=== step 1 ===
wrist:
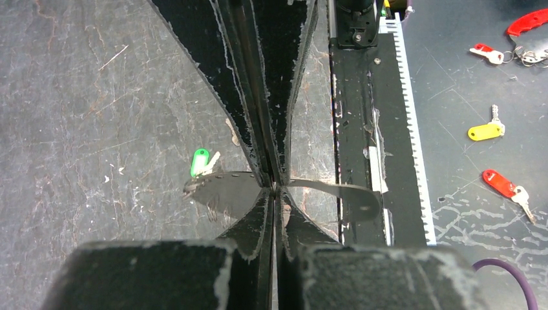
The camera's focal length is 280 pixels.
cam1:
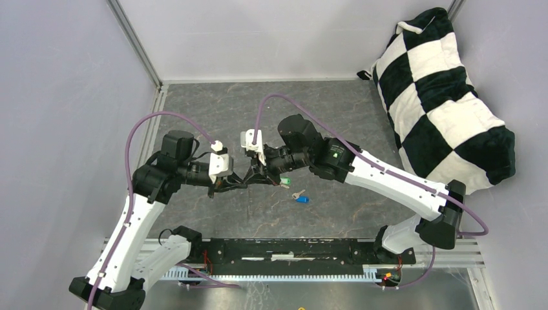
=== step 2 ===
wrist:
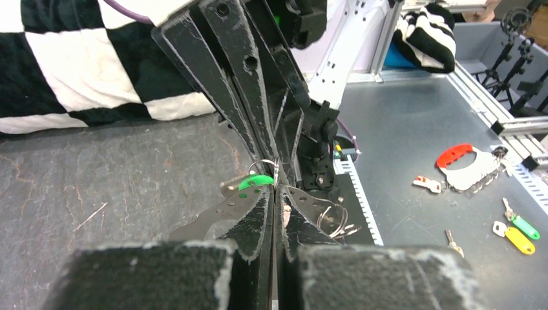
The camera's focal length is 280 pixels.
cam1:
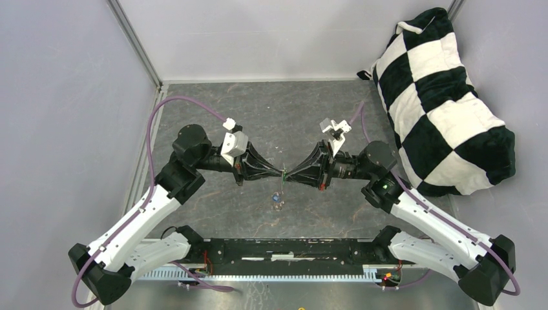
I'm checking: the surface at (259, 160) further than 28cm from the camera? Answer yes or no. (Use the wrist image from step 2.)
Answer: No.
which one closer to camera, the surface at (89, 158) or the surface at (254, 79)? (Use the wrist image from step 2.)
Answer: The surface at (254, 79).
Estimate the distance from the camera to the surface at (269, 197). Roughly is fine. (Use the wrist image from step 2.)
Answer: 13cm.
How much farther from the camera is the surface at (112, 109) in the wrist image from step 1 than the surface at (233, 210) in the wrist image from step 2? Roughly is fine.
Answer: 31cm.
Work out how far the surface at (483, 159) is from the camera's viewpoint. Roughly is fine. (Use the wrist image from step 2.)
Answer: 61cm.
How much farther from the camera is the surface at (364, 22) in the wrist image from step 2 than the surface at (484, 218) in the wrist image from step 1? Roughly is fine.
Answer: 6cm.
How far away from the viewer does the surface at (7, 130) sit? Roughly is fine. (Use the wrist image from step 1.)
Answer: 46cm.
